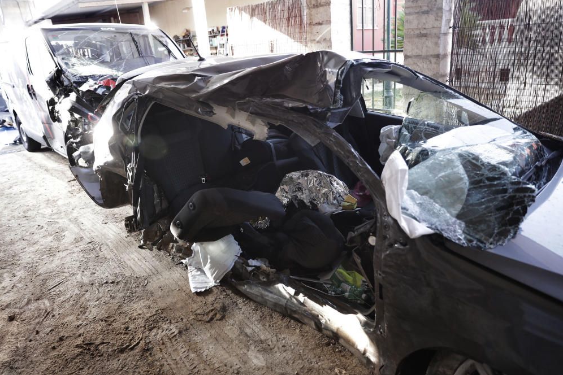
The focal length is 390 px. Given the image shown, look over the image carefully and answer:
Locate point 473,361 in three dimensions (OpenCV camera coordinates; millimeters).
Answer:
(697, 629, 1426)

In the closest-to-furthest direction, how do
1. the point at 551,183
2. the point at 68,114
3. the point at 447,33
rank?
the point at 551,183
the point at 68,114
the point at 447,33

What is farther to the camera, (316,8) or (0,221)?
(316,8)

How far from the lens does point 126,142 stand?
274 centimetres

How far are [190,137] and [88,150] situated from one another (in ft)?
3.97

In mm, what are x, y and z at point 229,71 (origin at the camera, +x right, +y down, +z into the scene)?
(-301, -676, 2293)

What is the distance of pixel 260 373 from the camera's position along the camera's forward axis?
7.06ft

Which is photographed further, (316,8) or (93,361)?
(316,8)

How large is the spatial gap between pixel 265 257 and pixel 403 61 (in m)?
4.10

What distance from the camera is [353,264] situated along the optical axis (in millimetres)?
2455

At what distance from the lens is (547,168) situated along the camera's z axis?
203cm

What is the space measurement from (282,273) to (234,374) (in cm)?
63

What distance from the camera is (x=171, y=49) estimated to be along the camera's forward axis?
5530 millimetres

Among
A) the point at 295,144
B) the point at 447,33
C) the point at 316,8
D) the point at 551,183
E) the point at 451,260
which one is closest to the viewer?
the point at 451,260

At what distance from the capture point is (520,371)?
1.24 metres

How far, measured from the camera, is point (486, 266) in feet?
4.42

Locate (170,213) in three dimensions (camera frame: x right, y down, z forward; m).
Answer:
(-0.82, 0.19, 2.89)

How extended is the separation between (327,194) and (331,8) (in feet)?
14.3

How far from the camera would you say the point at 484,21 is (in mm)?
4709

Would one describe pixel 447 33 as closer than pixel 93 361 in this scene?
No

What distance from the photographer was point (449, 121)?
2.42 meters

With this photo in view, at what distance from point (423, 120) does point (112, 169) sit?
2.18 meters

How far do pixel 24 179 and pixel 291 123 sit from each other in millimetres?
5289
